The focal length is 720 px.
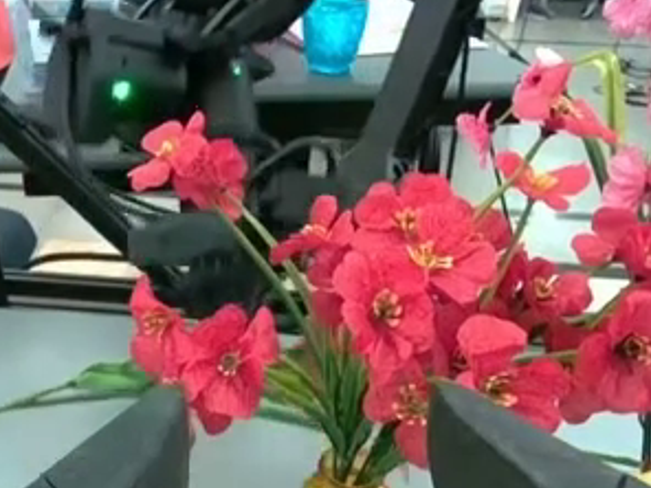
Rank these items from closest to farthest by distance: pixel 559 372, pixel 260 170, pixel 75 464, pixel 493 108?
pixel 75 464, pixel 559 372, pixel 260 170, pixel 493 108

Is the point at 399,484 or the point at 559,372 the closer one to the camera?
the point at 559,372

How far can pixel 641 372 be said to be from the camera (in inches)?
8.42

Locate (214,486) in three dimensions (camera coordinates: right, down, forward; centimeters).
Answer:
(-8.0, 17.4, 49.3)

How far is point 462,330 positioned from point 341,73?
31.78 inches

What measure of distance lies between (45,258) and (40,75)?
44.5 centimetres

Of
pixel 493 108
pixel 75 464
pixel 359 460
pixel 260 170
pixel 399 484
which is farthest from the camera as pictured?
pixel 493 108

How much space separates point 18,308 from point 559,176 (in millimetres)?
555

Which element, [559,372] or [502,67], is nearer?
[559,372]

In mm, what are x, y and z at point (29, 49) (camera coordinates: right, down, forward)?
(-450, -296, 1054)

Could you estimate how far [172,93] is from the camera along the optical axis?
0.392m

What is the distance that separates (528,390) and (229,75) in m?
0.281

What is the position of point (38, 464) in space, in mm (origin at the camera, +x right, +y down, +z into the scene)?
(-211, 162, 492)

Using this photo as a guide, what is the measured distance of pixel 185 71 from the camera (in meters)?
0.399

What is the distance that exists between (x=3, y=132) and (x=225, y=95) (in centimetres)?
25.5

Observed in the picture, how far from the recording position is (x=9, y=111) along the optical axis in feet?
1.842

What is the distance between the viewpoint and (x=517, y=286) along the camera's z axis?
0.850 feet

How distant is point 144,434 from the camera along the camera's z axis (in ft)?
0.270

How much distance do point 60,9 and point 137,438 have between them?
1.093m

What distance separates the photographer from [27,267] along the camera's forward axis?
2.383 feet

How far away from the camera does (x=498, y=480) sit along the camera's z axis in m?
0.082

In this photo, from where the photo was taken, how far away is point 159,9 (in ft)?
1.343

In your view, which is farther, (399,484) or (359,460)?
(399,484)
